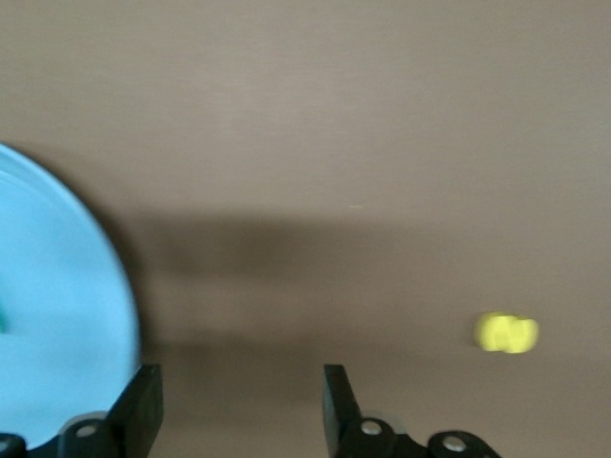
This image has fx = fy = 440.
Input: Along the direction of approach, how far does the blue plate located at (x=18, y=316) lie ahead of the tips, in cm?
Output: Still 6 cm.
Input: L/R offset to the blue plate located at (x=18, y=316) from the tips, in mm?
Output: Roughly 116 mm to the left for the blue plate located at (x=18, y=316).
